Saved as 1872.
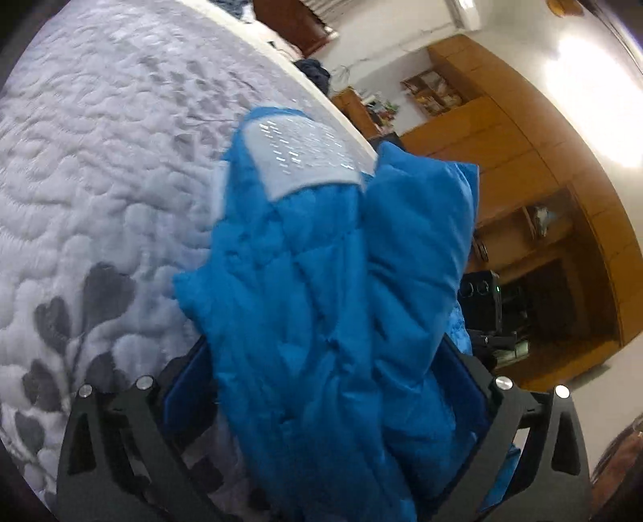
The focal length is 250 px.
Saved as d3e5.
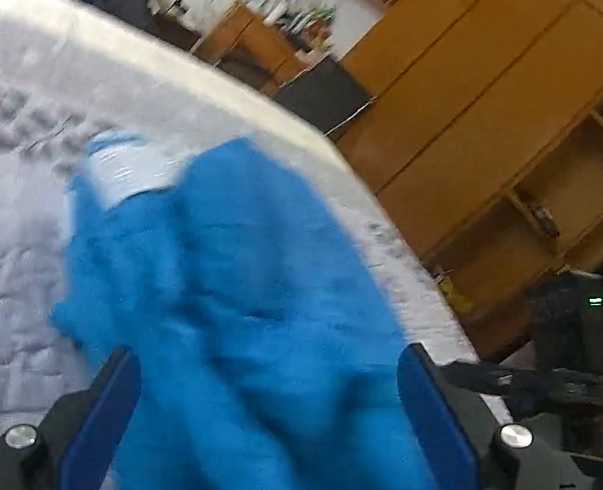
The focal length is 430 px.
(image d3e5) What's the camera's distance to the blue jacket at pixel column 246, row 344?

Approx. 0.157 m.

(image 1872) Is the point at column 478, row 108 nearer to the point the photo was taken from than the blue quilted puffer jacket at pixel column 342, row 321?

No.

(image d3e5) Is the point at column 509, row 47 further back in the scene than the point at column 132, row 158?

Yes.

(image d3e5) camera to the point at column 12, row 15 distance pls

Approx. 0.353 m.

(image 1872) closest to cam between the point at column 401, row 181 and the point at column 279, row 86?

The point at column 401, row 181.

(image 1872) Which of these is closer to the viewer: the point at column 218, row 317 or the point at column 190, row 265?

The point at column 218, row 317.

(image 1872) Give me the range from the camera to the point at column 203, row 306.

Approx. 0.087 m.

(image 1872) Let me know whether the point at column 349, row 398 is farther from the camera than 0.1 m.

No.

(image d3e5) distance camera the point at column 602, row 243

Approx. 1.678 m.

